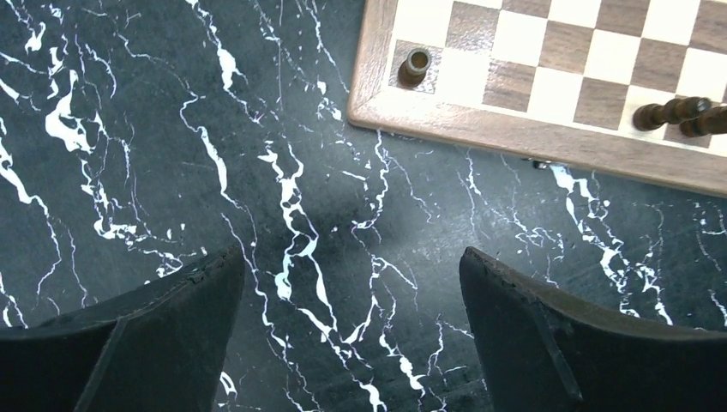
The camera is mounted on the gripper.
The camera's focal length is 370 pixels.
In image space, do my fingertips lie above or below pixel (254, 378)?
Above
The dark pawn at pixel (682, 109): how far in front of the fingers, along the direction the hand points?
9.3cm
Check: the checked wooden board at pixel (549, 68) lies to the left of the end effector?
No
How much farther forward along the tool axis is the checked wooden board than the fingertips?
13.8cm
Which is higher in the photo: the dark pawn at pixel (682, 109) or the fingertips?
The dark pawn at pixel (682, 109)
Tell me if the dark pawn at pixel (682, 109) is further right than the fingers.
Yes
